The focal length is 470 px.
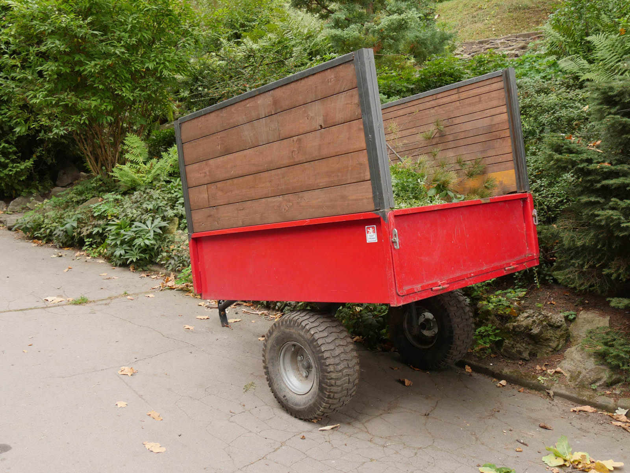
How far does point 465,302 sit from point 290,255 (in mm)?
1645

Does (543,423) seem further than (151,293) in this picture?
No

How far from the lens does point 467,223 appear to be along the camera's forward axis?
3230 millimetres

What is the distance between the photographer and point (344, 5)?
36.5ft

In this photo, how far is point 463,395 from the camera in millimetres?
3758

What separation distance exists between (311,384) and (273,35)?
9.79 meters

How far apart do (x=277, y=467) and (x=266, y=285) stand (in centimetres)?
125

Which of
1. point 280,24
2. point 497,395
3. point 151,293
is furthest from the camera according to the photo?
point 280,24

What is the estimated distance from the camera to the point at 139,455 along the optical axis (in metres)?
2.82

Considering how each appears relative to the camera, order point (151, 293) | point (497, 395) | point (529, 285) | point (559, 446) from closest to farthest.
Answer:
point (559, 446)
point (497, 395)
point (529, 285)
point (151, 293)

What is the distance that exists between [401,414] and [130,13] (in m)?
8.62

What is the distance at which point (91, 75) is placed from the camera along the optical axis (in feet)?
29.3

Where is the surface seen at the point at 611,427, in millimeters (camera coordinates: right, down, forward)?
(2010, 1297, 3189)

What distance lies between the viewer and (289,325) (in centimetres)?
331

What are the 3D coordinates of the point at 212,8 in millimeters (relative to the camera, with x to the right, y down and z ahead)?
(-3370, -7512, 15508)

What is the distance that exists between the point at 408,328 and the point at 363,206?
6.24 feet

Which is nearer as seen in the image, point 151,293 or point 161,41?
point 151,293

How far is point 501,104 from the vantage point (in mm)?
3861

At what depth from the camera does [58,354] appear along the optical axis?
4234mm

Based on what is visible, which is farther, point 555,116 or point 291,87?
point 555,116

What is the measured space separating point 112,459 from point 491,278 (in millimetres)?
2695

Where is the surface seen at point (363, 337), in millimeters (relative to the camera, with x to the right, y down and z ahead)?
(498, 1046, 4852)

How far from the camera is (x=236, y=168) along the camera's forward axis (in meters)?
3.50
